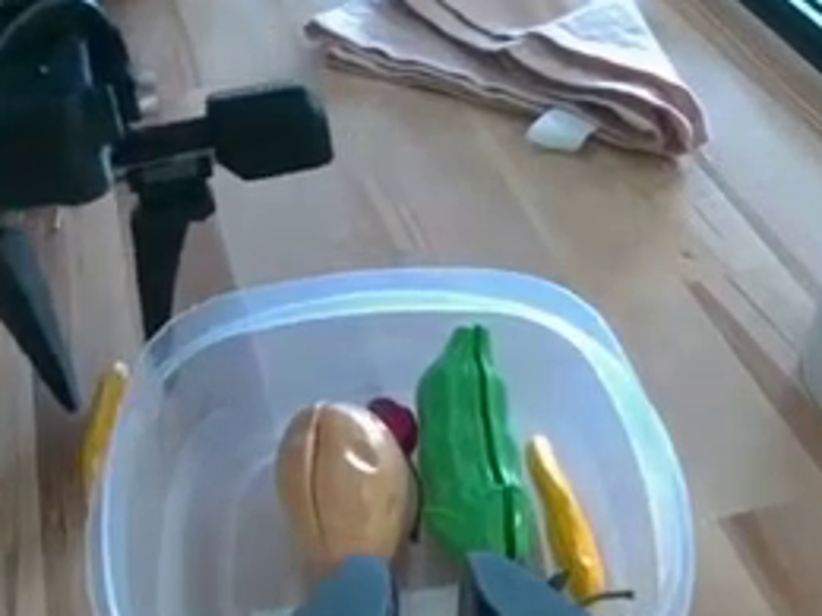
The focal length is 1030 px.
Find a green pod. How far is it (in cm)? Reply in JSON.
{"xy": [469, 462], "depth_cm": 35.7}
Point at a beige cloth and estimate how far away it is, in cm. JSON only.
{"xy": [497, 23], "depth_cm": 59.4}
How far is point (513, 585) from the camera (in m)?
0.096
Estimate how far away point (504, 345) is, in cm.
40.3
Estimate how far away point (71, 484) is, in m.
0.388
